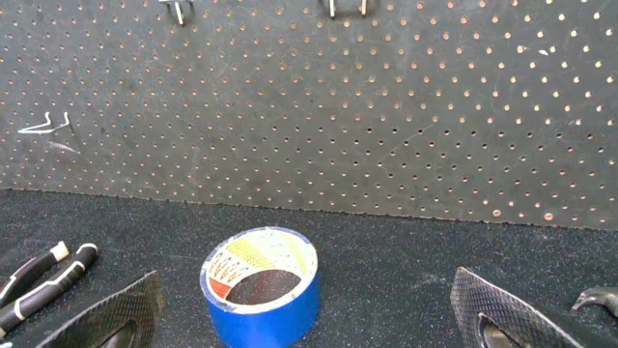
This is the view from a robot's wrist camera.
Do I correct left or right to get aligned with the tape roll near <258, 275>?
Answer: Confirmed: left.
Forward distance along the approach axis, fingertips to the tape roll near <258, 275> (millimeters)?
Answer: Around 148 mm forward.
